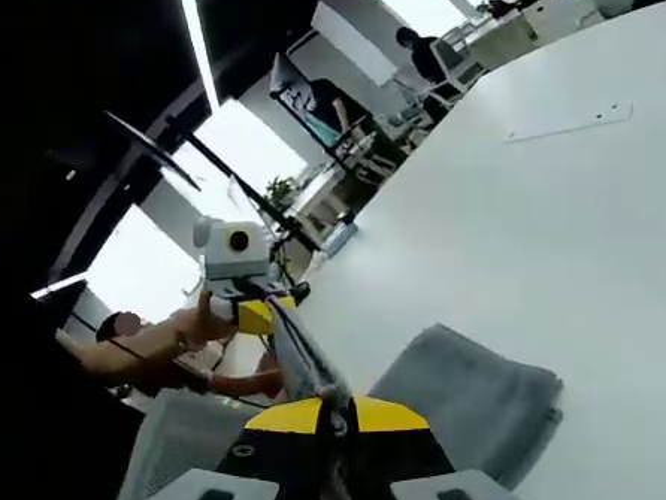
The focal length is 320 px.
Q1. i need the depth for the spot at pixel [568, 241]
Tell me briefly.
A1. Depth: 10.0 inches.

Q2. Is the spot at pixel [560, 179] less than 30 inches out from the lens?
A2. Yep

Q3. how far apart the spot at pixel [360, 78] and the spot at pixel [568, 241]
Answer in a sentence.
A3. I'd say 198.6 inches.

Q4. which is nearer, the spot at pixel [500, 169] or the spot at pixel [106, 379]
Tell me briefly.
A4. Should be the spot at pixel [106, 379].

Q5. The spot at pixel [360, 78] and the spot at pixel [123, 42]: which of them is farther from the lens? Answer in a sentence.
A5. The spot at pixel [360, 78], it's more distant.

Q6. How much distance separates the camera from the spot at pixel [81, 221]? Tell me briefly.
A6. 134.4 inches or so.

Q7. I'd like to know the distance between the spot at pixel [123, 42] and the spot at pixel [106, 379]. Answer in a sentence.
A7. That's roughly 121.3 inches.

